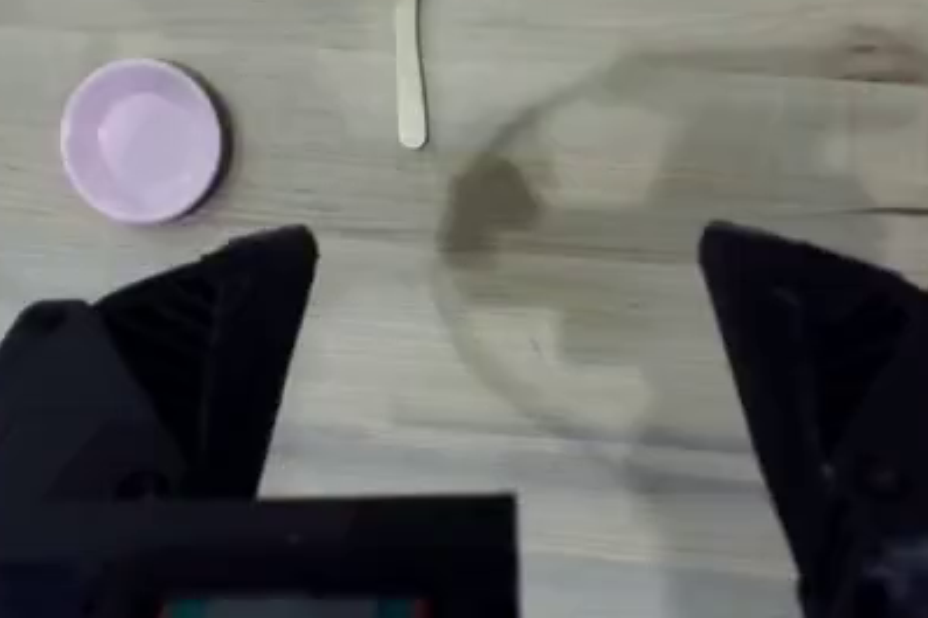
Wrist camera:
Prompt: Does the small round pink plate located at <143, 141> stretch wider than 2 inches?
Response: Yes

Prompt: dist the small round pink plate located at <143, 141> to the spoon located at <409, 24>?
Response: Roughly 5.6 inches

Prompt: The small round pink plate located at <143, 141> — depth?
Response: Roughly 16.2 inches

